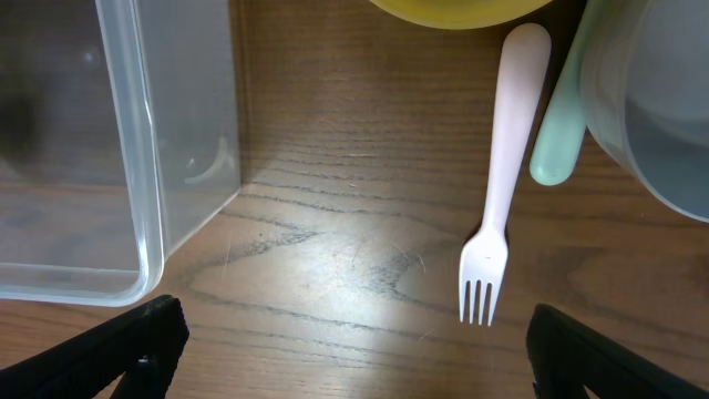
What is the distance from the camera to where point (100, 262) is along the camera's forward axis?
0.247 metres

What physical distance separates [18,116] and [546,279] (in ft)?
1.100

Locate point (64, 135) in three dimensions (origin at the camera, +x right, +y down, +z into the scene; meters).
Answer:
(-0.178, -0.039, 0.221)

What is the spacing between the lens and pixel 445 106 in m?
0.186

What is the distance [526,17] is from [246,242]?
7.75 inches

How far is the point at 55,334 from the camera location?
277mm

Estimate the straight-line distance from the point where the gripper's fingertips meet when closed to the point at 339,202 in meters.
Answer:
0.121

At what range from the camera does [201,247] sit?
234 millimetres

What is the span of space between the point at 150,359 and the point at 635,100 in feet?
0.715

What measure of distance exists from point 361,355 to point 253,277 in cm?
9.0

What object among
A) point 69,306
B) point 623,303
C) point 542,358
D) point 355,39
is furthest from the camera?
point 69,306

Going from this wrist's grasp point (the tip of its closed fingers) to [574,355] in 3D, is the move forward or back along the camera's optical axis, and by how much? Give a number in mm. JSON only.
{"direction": "back", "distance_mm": 19}

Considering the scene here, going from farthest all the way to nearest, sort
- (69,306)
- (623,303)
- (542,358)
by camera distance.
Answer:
(69,306)
(623,303)
(542,358)

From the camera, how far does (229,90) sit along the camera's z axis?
200 mm

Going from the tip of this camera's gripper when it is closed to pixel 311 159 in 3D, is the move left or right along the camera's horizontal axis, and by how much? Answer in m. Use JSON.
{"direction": "left", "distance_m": 0.022}

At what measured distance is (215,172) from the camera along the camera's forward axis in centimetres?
20.9

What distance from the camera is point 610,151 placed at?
0.151m

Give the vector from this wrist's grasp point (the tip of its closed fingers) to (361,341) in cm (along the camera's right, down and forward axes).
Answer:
(0.7, 6.1, 14.4)

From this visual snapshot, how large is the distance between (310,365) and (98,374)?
20.4cm

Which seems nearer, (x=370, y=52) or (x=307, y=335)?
(x=370, y=52)

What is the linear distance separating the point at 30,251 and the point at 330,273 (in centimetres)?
21.7

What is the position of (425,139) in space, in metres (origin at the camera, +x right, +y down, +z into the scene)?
(0.040, -0.032, 0.193)

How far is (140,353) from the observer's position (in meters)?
0.078

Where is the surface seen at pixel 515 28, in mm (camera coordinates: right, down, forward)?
(77, -79, 167)

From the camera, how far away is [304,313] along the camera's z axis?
238mm

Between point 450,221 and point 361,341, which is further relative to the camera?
point 361,341

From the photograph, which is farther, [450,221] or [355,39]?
[450,221]
